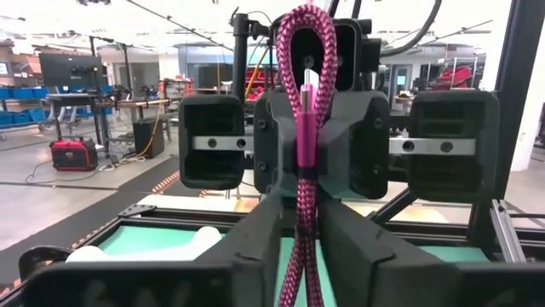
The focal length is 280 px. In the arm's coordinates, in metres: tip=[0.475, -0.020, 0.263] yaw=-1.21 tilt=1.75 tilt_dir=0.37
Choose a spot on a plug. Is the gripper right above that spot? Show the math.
Plug: pixel (307, 101)
Going straight down, the gripper lands at: (300, 204)
Offset right in the image ≈ 0.001 m
Offset up in the image ≈ -0.001 m
Image right, in the arm's axes = (cos(yaw), sin(yaw)) = (cos(-1.21), sin(-1.21)) = (0.353, -0.936)
Image up, in the arm's axes = (-sin(yaw), cos(yaw)) = (0.936, 0.353)
Move = offset right × image right + offset up × image up = 0.001 × (0.353, -0.936) + (-0.001) × (0.936, 0.353) = (-0.001, -0.001) m
Goal = tip + move = (0.475, -0.020) + (-0.001, -0.001) = (0.474, -0.021) m
Distance to move = √((-0.001)² + (-0.001)²) = 0.001 m
Lined up (within 0.02 m)? 0.001 < 0.02, so yes
